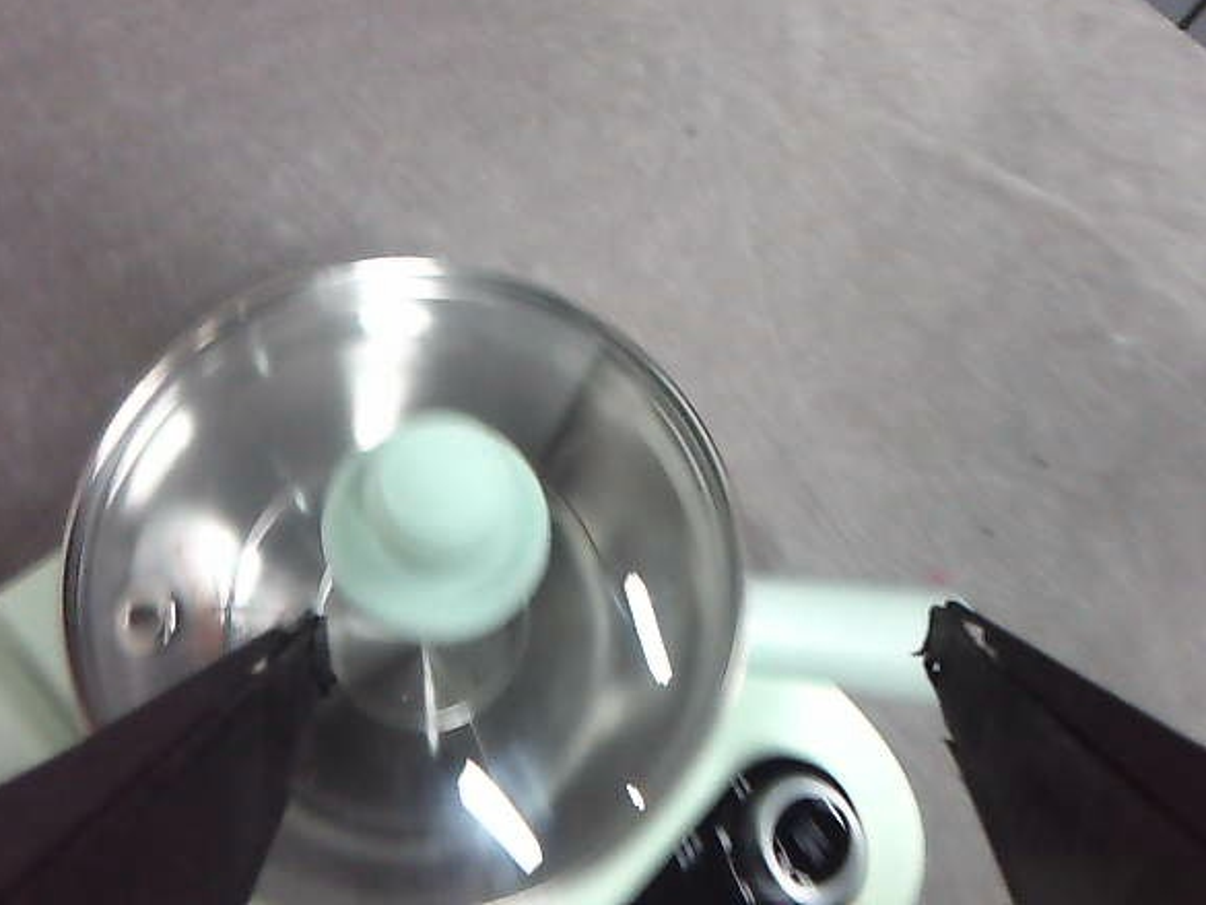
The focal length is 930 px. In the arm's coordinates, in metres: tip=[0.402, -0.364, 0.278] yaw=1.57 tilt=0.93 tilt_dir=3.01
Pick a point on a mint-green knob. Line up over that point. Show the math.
Mint-green knob: pixel (433, 518)
Spot straight below the gripper: (552, 797)
Offset right in the picture ~ -0.031 m
Offset up in the picture ~ 0.042 m
Picture right, in the arm's axes = (cos(yaw), sin(yaw)) = (cos(1.57), sin(1.57)) = (0.001, 1.000)
Picture up, in the arm's axes = (-sin(yaw), cos(yaw)) = (-1.000, 0.001)
Move = offset right * picture right + offset up * picture up = -0.031 * (0.001, 1.000) + 0.042 * (-1.000, 0.001) = (-0.042, -0.031) m
Target = tip + move = (0.402, -0.364) + (-0.042, -0.031) = (0.360, -0.395) m
Length of the move = sqrt((-0.042)**2 + (-0.031)**2) = 0.052 m
Lined up to begin with (within 0.02 m)? 0.052 >= 0.02, so no
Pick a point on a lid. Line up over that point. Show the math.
Lid: pixel (415, 450)
Spot straight below the gripper: (552, 797)
Offset right in the picture ~ -0.036 m
Offset up in the picture ~ 0.056 m
Picture right, in the arm's axes = (cos(yaw), sin(yaw)) = (cos(1.57), sin(1.57)) = (0.001, 1.000)
Picture up, in the arm's axes = (-sin(yaw), cos(yaw)) = (-1.000, 0.001)
Move = offset right * picture right + offset up * picture up = -0.036 * (0.001, 1.000) + 0.056 * (-1.000, 0.001) = (-0.056, -0.036) m
Target = tip + move = (0.402, -0.364) + (-0.056, -0.036) = (0.346, -0.400) m
Length of the move = sqrt((-0.056)**2 + (-0.036)**2) = 0.067 m
Lined up to begin with (within 0.02 m)? 0.067 >= 0.02, so no
